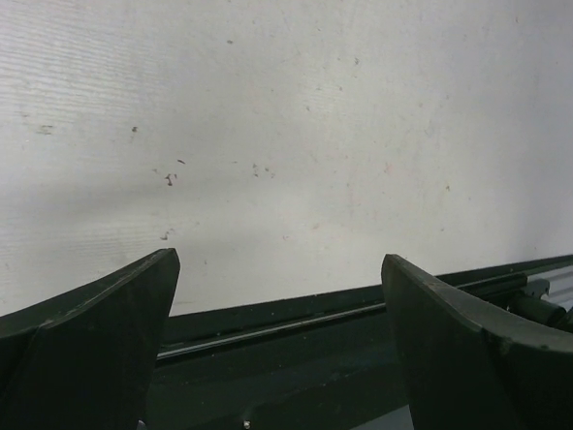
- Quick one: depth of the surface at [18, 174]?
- 23.4cm
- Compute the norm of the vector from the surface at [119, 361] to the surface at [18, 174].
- 19.0cm
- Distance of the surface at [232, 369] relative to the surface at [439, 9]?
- 40.7cm
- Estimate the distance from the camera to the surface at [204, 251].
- 30.4cm
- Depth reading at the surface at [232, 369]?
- 33.7cm
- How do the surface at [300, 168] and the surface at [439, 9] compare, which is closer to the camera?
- the surface at [300, 168]
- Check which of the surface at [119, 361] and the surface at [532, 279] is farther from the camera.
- the surface at [532, 279]
